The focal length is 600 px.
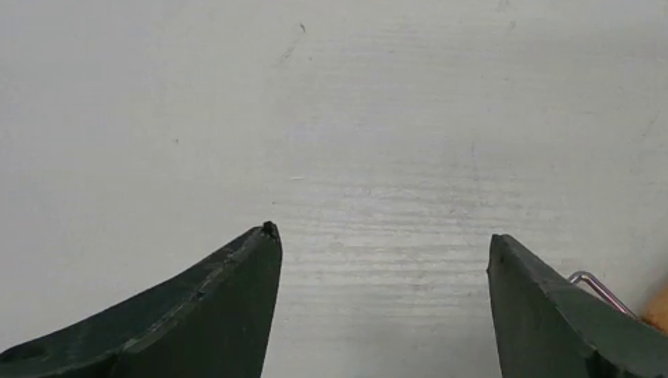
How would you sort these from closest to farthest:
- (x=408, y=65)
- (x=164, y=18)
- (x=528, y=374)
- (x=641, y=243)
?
1. (x=528, y=374)
2. (x=641, y=243)
3. (x=408, y=65)
4. (x=164, y=18)

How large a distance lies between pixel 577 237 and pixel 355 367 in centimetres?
10.1

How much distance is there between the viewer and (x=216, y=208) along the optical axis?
25.7 centimetres

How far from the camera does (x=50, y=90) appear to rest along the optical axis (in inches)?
11.20

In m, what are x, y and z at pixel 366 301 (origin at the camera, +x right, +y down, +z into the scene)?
(0.013, 0.045, 0.237)

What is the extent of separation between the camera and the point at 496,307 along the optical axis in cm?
13.2

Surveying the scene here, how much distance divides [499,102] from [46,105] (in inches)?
7.99

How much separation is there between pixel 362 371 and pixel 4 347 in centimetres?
14.9

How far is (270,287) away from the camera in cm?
14.6

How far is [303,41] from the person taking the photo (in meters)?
0.27

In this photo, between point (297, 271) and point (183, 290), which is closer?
point (183, 290)

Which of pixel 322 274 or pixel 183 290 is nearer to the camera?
pixel 183 290

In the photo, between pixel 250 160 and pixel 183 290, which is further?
pixel 250 160

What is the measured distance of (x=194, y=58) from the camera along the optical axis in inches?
10.82

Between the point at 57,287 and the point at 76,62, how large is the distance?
0.335 ft

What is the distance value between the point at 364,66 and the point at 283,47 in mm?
38

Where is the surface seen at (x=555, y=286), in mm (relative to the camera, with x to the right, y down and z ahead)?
(39, 17, 102)

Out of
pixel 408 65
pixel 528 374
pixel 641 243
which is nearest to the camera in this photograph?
pixel 528 374

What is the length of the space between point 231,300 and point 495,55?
179mm

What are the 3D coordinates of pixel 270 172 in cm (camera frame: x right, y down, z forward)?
(-2.6, -0.7, 25.6)

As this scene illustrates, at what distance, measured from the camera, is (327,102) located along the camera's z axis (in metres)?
0.26

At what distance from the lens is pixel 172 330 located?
0.09m

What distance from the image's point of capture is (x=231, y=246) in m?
0.13
